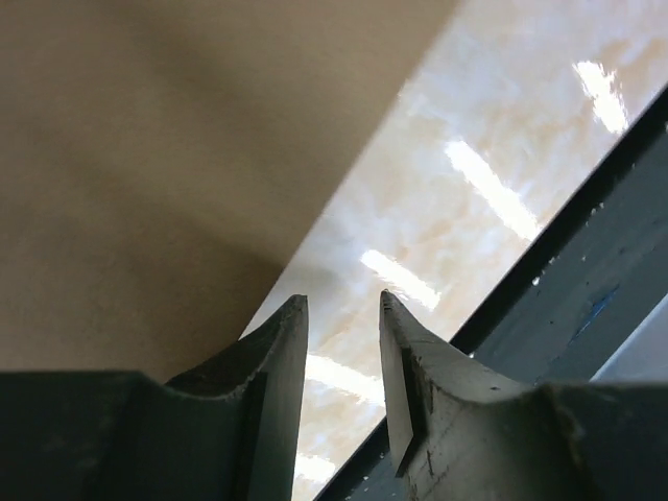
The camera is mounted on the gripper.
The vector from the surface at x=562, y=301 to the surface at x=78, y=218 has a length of 0.238 m.
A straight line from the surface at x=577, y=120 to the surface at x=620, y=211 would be 0.068 m long.
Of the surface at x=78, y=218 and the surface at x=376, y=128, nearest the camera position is the surface at x=78, y=218.
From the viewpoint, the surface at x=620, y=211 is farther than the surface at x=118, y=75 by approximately 0.109 m.
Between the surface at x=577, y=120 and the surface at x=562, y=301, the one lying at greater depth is the surface at x=562, y=301.
